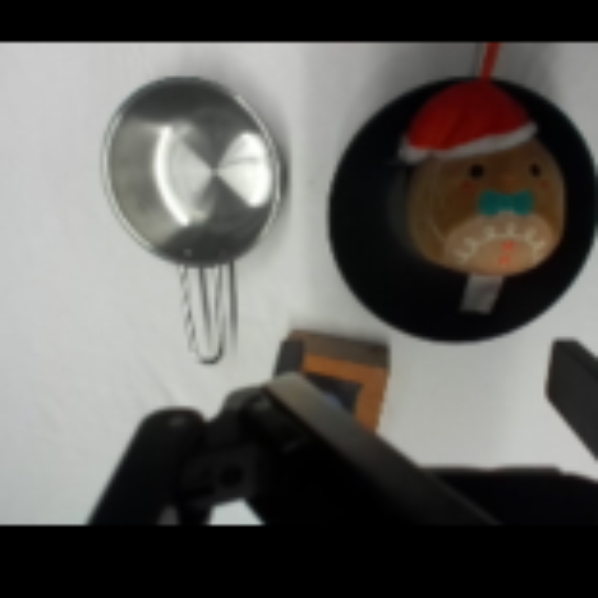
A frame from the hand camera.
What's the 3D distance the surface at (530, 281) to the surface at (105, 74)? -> Measured in 3D, the distance from the surface at (530, 281) to the surface at (105, 74) is 35.9 cm.
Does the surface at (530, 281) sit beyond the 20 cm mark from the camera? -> Yep.
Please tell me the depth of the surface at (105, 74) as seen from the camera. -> The depth of the surface at (105, 74) is 37.0 cm.
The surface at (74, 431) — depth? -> From the lens, the surface at (74, 431) is about 48.5 cm away.
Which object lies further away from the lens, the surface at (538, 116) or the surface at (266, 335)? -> Depth comparison of the surface at (538, 116) and the surface at (266, 335): the farther is the surface at (266, 335).
